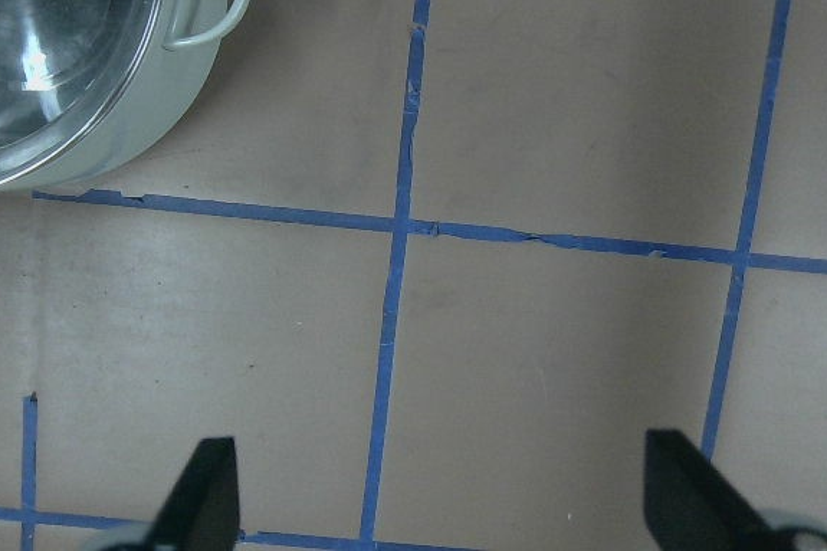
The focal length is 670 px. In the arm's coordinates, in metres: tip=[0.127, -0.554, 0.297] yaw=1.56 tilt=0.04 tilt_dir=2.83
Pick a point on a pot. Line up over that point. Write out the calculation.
Pot: at (78, 17)
Going straight down, the gripper lands at: (400, 260)
Offset right in the image ≈ -0.187 m
Offset up in the image ≈ 0.156 m
Image right, in the arm's axes = (cos(yaw), sin(yaw)) = (cos(1.56), sin(1.56)) = (0.011, 1.000)
Image up, in the arm's axes = (-sin(yaw), cos(yaw)) = (-1.000, 0.011)
Move = offset right × image right + offset up × image up = -0.187 × (0.011, 1.000) + 0.156 × (-1.000, 0.011) = (-0.158, -0.185) m
Target = tip + move = (0.127, -0.554) + (-0.158, -0.185) = (-0.031, -0.739) m
Length of the move = √((-0.158)² + (-0.185)²) = 0.243 m
Lined up before the move (within 0.02 m)? 0.243 ≥ 0.02, so no
